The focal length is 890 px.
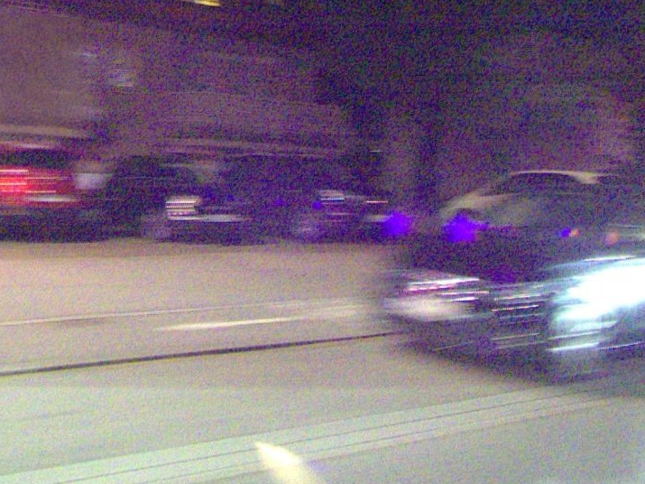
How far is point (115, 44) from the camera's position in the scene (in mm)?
23057

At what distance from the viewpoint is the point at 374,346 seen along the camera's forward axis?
7.88 metres

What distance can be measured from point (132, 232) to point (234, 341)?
28.3 feet

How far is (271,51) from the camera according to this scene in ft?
82.8

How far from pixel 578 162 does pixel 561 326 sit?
1838 centimetres

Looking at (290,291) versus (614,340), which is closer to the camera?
(614,340)

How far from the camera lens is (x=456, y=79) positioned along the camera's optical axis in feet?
69.7

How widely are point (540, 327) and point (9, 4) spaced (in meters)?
17.7

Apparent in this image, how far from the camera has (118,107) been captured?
75.9 feet

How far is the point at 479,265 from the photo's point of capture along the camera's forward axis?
7361mm

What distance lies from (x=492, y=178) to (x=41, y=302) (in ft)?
50.5

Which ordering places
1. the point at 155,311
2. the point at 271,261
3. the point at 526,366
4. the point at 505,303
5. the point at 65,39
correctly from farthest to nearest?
the point at 65,39 → the point at 271,261 → the point at 155,311 → the point at 526,366 → the point at 505,303

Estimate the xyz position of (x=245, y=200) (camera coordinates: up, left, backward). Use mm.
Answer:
(649, 1291, -14901)

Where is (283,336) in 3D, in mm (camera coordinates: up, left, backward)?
(-772, 355, -7732)

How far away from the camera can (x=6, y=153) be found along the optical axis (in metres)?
13.0

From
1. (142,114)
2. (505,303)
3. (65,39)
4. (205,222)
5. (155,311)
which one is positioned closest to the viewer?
(505,303)

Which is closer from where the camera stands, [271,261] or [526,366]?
[526,366]

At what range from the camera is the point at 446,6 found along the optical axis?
21.7 meters

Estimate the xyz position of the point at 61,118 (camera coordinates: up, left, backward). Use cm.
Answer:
(282, 621, -2049)

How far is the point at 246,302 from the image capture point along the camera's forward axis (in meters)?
9.16

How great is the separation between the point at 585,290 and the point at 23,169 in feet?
28.2

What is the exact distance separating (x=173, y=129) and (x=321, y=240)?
897 centimetres
